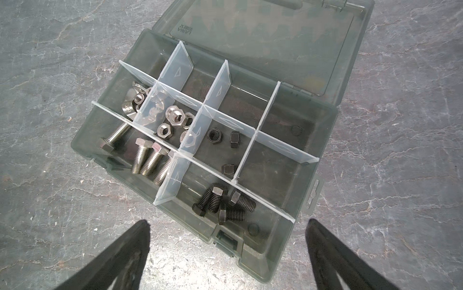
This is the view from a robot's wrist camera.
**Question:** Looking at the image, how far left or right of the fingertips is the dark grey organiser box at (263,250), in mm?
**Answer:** 47 millimetres to the right

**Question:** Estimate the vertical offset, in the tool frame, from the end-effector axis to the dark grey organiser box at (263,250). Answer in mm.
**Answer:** 127 millimetres down

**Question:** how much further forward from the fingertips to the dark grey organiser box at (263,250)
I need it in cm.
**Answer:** 6.3 centimetres

